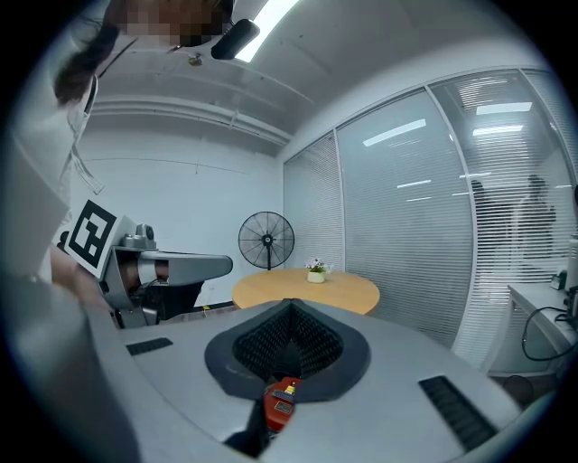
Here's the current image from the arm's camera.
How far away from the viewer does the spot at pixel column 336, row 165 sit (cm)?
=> Roughly 139.7 cm from the viewpoint.
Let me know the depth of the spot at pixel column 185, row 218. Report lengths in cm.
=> Roughly 156.2 cm from the viewpoint.
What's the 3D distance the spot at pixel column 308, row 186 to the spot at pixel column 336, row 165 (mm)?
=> 474 mm or so.
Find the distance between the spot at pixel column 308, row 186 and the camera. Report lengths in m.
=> The spot at pixel column 308, row 186 sits about 1.749 m away.
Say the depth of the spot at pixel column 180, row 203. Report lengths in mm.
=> I'd estimate 1524 mm.
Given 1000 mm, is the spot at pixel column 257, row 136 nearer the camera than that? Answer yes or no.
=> no
